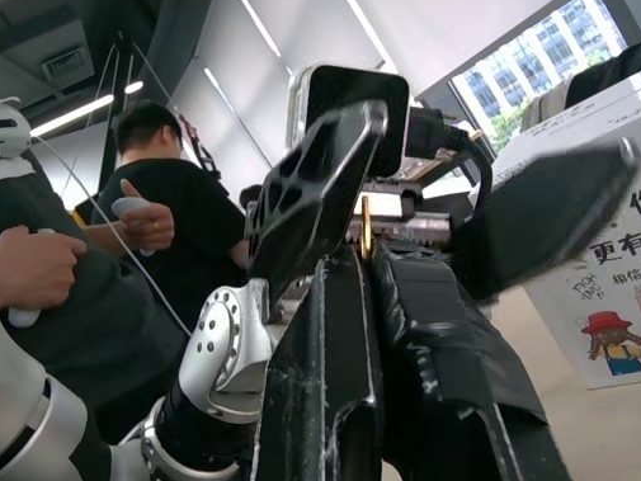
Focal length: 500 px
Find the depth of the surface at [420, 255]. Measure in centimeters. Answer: About 8.3 centimeters.
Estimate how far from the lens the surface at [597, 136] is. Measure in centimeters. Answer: About 25.4 centimeters.
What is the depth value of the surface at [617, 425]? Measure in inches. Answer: About 11.1 inches.
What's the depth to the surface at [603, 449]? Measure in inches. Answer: About 10.8 inches.
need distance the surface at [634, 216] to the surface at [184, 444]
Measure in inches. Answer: About 10.7 inches.
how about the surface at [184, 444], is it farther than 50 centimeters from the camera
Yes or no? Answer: No.
